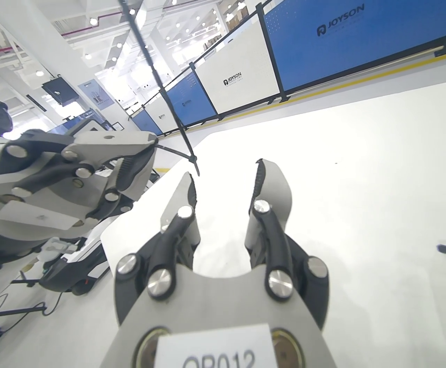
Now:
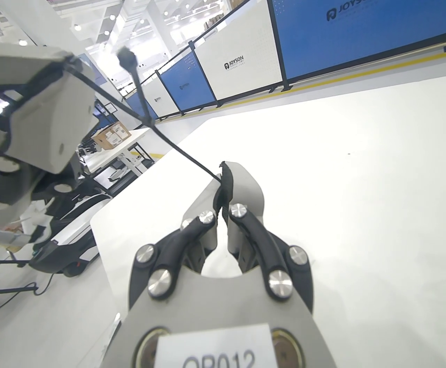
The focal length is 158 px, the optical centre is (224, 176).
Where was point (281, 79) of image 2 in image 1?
[278, 91]
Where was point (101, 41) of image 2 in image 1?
[109, 67]
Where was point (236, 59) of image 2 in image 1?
[234, 76]
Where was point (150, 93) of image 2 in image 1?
[154, 111]
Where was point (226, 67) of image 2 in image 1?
[225, 83]
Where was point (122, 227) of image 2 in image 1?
[132, 240]
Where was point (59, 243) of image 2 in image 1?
[68, 260]
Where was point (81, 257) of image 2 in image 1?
[89, 274]
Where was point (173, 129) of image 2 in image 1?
[177, 144]
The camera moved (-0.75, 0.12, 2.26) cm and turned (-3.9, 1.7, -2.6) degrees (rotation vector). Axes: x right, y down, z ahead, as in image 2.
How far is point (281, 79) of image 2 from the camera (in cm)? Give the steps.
In image 1: (278, 91)
Lens distortion: small
With the camera's turn undone = (278, 91) rotated by (3.9, -1.7, 2.6) degrees = (279, 80)
Parallax in x = 279 - 281 = -2 px, too small to triangulate
Depth ≈ 224.3 cm
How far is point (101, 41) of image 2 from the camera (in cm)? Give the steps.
In image 1: (109, 67)
Lens distortion: too large to triangulate
Depth ≈ 470.5 cm
